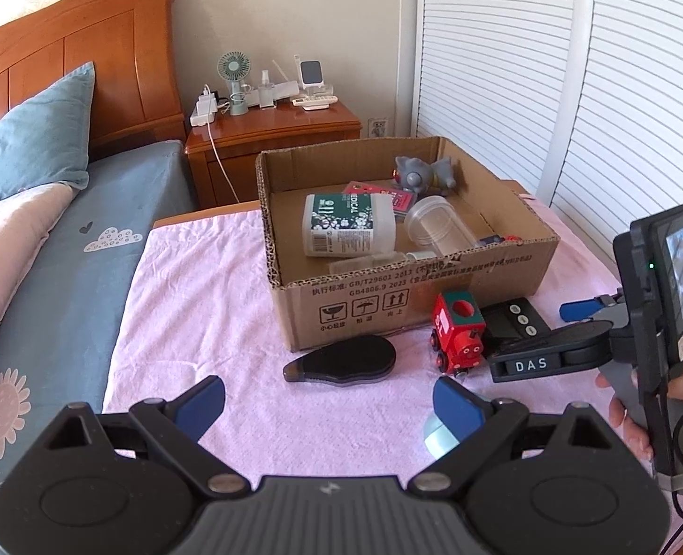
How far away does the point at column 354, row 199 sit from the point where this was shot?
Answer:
It's 33.0cm away.
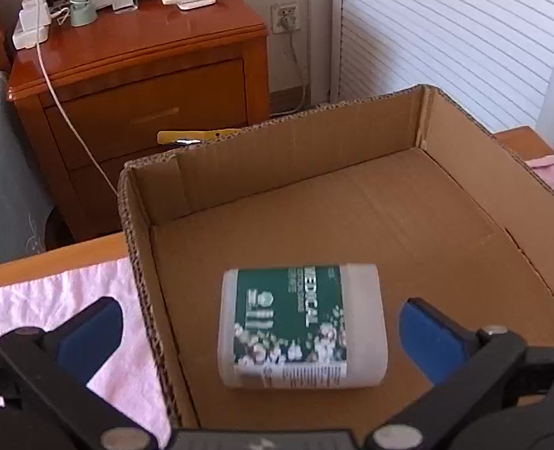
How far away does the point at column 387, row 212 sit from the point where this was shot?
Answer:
It's 34.5cm away.
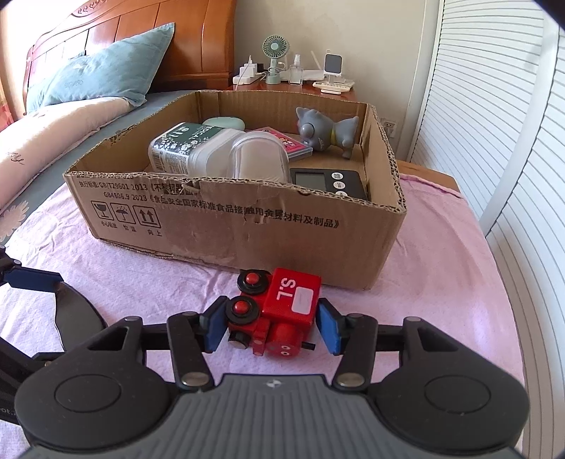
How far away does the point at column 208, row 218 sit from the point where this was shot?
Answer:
It's 15.9cm away.
